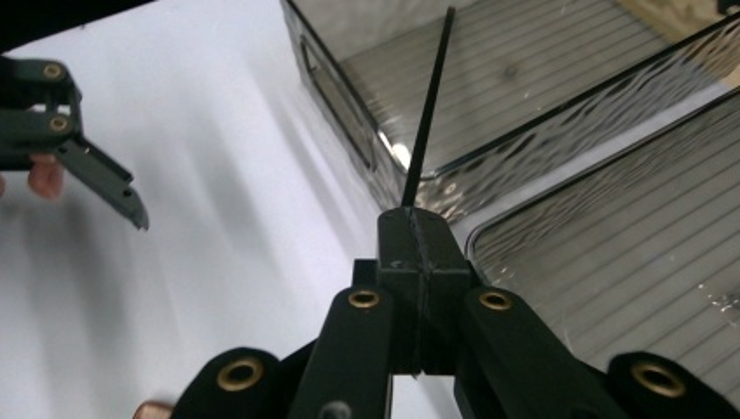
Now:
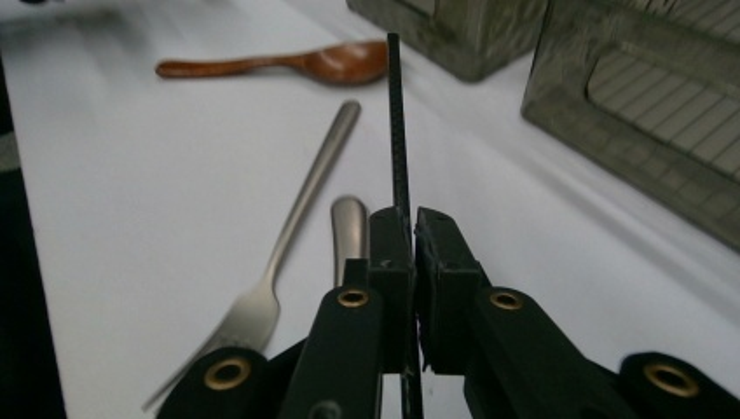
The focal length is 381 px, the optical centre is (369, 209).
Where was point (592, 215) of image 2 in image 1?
out of view
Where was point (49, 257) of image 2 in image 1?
out of view
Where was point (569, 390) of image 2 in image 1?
on the gripper
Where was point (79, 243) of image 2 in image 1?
out of view
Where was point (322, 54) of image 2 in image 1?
out of view
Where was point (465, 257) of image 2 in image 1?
on the gripper
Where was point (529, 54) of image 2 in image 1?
out of view
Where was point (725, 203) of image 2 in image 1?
out of view
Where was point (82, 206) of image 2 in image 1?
out of view
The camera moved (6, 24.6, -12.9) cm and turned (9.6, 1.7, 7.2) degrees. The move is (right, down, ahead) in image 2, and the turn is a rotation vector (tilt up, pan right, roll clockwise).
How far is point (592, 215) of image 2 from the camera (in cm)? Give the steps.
In image 1: out of view, so can't triangulate
Depth ≈ 17.8 cm
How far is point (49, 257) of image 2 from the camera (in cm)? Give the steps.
In image 1: out of view, so can't triangulate
Depth ≈ 20.0 cm
